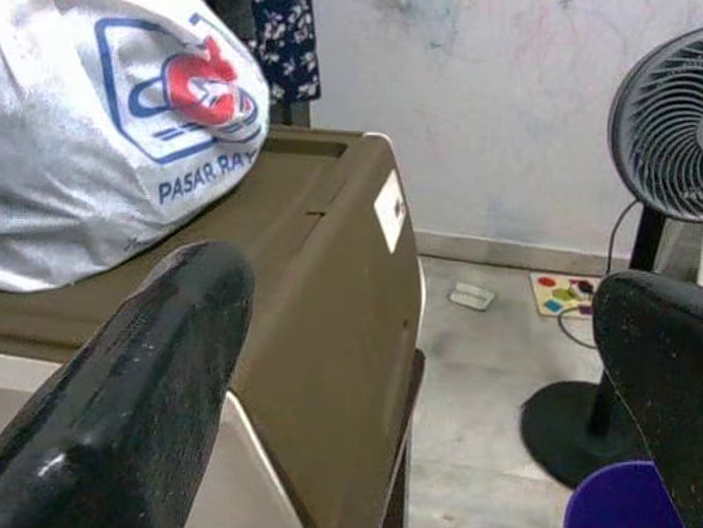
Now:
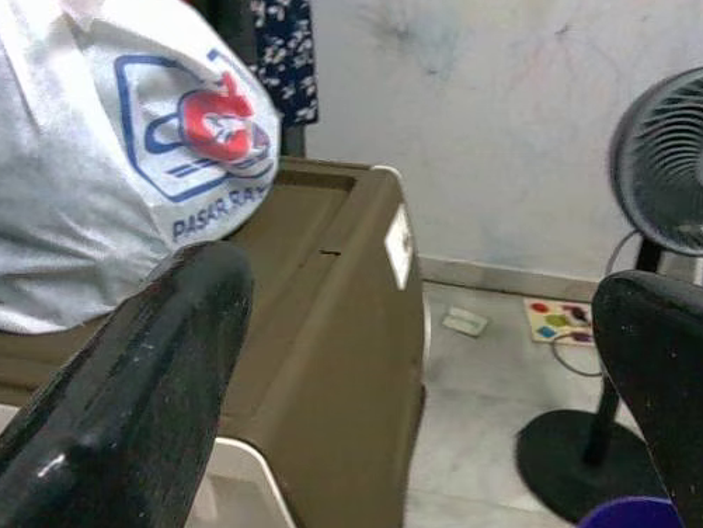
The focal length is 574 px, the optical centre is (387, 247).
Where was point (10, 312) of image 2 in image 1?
[2, 271]
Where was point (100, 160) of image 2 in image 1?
[82, 121]
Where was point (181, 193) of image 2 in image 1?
[167, 155]
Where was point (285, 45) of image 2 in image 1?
[284, 20]
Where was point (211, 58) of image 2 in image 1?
[193, 22]
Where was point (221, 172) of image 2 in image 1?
[207, 136]
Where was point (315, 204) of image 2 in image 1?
[305, 170]
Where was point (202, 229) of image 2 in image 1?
[189, 192]
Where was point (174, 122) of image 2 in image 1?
[158, 86]
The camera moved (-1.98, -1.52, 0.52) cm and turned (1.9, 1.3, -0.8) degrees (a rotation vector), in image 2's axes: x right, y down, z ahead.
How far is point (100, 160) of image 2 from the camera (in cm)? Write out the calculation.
Match in image 1: (82, 121)
Lens distortion: small
With the camera's turn undone = (82, 121) rotated by (-1.9, -1.3, 0.8) degrees = (69, 135)
Shift in x = 69 − 100 = -31 px
Pixels from centre = 69 − 387 = -318 px
Depth = (focal length × move right − pixels from centre × move ahead) / shift = (574 × (-1.98) − (-318) × 0.52) / (-31) = (-1136.52 − (-165.36)) / (-31) = -971.16 / (-31) = 31.3 cm
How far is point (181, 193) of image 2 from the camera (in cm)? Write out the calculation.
Match in image 1: (167, 155)
Lens distortion: small
With the camera's turn undone = (167, 155) rotated by (-1.9, -1.3, 0.8) degrees = (154, 171)
Shift in x = 154 − 181 = -27 px
Pixels from centre = 154 − 387 = -233 px
Depth = (focal length × move right − pixels from centre × move ahead) / shift = (574 × (-1.98) − (-233) × 0.52) / (-27) = (-1136.52 − (-121.16)) / (-27) = -1015.36 / (-27) = 37.6 cm
